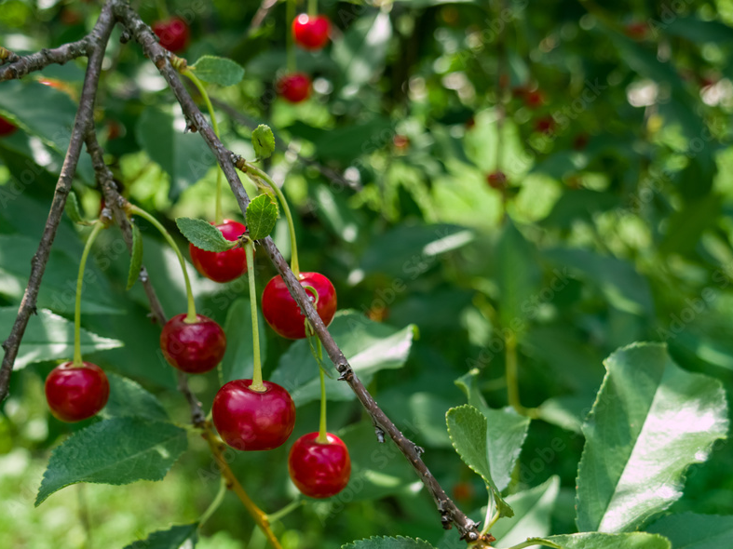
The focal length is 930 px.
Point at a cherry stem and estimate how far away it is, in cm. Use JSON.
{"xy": [214, 129], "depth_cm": 21.7}
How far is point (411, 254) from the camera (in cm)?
33.9
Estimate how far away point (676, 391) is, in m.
0.228
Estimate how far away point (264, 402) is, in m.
0.196
